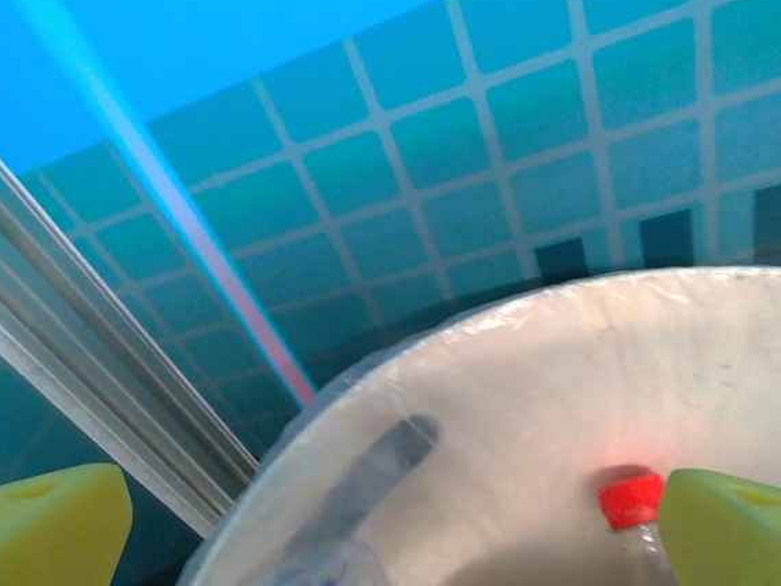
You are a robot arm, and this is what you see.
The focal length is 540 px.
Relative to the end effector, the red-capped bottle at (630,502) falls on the right.
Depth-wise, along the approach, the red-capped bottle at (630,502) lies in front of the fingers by 10.1 cm.
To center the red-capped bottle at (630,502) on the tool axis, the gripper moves 10.4 cm to the right and 11.2 cm down.
